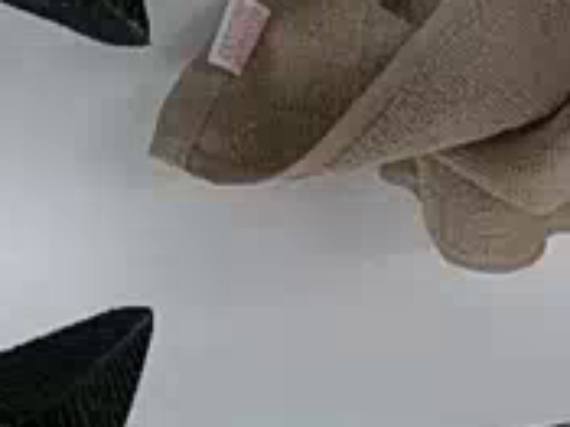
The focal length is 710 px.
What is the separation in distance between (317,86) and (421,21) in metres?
0.05

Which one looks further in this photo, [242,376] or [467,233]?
[242,376]

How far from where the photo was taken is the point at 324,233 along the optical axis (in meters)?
0.34

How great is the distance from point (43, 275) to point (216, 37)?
135 millimetres

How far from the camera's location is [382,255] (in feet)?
1.18

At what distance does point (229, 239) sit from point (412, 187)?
0.290ft

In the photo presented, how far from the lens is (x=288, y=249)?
34.8 cm

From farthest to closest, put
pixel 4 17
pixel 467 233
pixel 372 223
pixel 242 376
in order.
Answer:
pixel 242 376
pixel 372 223
pixel 467 233
pixel 4 17

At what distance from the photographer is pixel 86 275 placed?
340 mm

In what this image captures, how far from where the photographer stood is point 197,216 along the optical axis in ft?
1.08

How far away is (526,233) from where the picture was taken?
12.05 inches

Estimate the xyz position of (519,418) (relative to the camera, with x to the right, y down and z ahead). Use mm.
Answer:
(153, 135, 451)

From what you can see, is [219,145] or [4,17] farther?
[219,145]

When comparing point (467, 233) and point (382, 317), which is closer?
point (467, 233)

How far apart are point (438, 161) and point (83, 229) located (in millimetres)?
156

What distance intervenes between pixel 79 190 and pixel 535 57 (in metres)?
0.20

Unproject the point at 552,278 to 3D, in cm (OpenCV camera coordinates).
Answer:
(15.1, 3.8, 38.6)

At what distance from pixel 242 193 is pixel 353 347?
4.69 inches

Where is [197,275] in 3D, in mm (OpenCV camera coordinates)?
(-40, 29, 349)

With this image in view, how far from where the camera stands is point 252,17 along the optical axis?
27.6 centimetres

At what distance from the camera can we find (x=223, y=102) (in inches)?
11.72

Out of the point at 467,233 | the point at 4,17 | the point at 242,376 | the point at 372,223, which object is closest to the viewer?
the point at 4,17

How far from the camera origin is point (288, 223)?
33.9 centimetres
